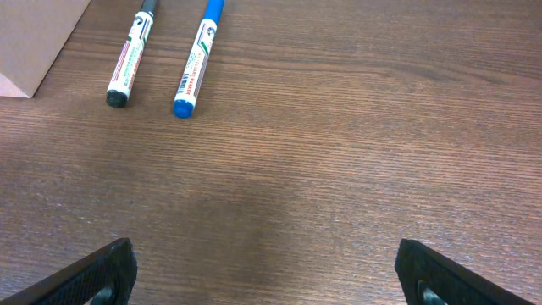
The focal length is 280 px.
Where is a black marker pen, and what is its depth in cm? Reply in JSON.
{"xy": [128, 58], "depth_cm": 22.8}
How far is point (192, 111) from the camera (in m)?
0.214
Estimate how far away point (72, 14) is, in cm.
26.2
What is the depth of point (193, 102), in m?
0.210
